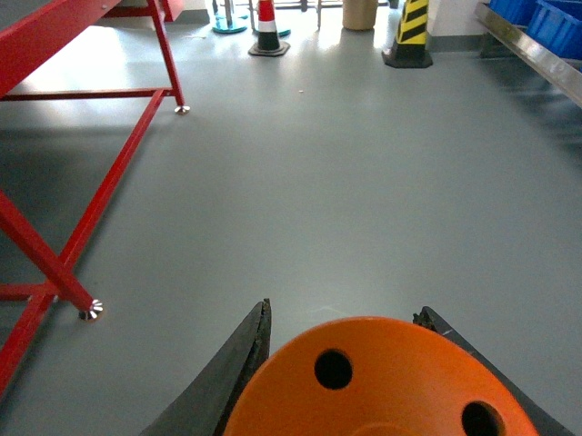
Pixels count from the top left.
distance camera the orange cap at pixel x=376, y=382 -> 6.6cm
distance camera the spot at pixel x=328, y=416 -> 6.7cm
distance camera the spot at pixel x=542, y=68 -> 182.4cm
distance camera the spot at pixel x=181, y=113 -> 213.6cm
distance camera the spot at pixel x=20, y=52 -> 91.5cm
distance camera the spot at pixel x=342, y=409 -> 6.7cm
